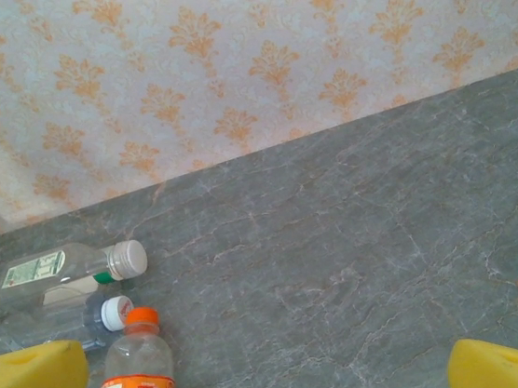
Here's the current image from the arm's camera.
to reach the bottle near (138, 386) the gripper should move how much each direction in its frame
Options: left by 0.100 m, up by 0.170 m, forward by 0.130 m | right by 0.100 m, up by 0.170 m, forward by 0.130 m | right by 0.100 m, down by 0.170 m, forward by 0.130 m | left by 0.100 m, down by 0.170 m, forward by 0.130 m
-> left by 0.100 m, down by 0.170 m, forward by 0.130 m
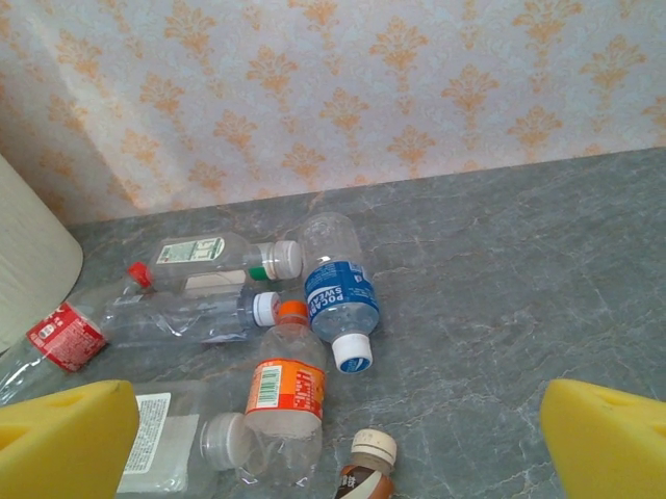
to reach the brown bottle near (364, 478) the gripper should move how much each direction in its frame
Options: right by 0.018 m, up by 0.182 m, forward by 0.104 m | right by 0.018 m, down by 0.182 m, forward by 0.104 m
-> right by 0.018 m, down by 0.182 m, forward by 0.104 m
